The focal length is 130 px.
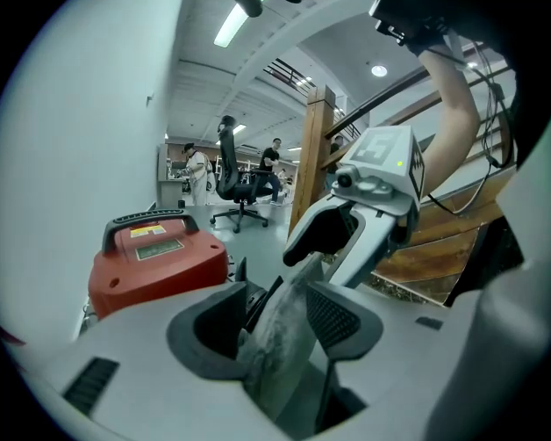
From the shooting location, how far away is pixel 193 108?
268.8cm

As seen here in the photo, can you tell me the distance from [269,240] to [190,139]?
6.092 m

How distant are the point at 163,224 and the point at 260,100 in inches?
134.53

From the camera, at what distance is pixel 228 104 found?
252.3cm

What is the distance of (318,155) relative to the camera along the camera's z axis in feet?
2.544

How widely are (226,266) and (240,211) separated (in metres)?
1.370

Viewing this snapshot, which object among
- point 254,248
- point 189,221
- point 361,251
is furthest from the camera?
point 254,248

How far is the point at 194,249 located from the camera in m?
0.152

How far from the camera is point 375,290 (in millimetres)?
652

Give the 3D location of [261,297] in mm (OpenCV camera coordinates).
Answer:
(-17, 94, 149)

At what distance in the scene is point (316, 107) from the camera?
2.346 ft

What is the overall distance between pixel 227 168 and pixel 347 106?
6.092 m

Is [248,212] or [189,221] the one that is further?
[248,212]

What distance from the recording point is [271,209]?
2.550 metres

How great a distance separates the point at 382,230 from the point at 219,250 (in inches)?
6.93

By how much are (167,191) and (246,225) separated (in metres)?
1.533

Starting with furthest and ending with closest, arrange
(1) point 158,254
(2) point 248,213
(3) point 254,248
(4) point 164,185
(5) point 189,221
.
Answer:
1. (4) point 164,185
2. (2) point 248,213
3. (3) point 254,248
4. (5) point 189,221
5. (1) point 158,254

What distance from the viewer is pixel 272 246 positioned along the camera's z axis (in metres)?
1.112

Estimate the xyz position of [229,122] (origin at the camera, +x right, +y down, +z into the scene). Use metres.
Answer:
(-0.439, -0.928, 1.057)

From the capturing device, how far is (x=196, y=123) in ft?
11.583

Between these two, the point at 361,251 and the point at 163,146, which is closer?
the point at 361,251

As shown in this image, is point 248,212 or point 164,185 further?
point 164,185

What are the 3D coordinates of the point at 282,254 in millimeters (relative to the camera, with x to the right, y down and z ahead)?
(50, 261, 1004)
